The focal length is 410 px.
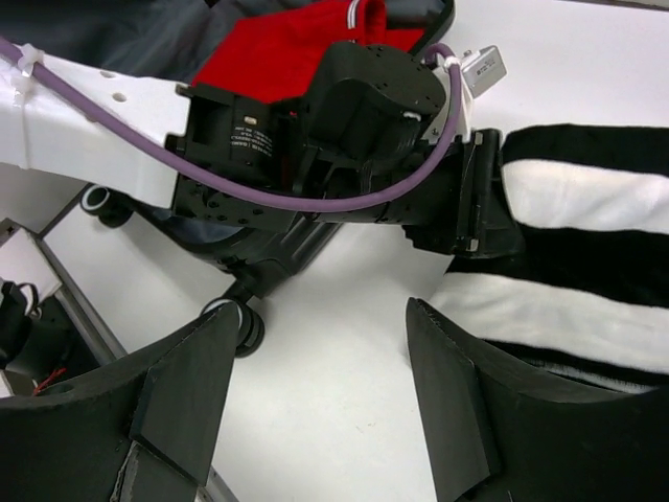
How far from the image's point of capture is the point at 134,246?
0.583 m

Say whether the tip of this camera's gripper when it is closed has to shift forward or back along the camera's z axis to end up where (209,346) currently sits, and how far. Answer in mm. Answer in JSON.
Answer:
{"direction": "back", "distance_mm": 34}

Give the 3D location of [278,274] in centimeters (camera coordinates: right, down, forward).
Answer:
(-6.1, 2.1, 43.5)

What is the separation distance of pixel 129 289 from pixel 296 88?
341 millimetres

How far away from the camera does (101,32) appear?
0.615m

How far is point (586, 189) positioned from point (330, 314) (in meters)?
0.261

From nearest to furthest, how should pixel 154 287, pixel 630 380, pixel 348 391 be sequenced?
pixel 630 380, pixel 348 391, pixel 154 287

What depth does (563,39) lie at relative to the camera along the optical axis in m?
0.502

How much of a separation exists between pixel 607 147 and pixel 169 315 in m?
0.493

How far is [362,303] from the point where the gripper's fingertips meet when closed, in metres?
0.274

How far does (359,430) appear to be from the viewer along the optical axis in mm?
362

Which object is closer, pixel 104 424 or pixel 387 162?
pixel 104 424

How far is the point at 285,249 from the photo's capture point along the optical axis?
1.357 feet

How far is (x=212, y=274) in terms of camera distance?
506 mm

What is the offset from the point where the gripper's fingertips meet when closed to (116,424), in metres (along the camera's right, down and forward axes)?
(-0.031, 0.009, -0.081)

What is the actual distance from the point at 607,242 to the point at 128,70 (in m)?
0.646

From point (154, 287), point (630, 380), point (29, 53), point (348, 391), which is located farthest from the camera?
point (154, 287)

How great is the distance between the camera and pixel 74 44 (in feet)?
1.969

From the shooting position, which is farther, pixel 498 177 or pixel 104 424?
pixel 498 177

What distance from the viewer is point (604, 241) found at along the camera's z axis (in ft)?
1.072

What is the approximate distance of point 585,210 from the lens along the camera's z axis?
0.345 metres

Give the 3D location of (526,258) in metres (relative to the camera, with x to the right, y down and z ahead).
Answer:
(0.156, 0.004, 0.339)

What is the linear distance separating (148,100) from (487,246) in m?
0.255

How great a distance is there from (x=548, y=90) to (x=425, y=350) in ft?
1.535

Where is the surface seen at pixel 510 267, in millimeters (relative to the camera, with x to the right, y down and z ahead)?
(143, 11, 338)

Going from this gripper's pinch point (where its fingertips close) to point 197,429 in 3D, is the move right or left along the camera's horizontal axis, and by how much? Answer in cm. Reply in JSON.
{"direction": "left", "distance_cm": 3.0}

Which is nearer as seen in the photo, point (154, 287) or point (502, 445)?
point (502, 445)
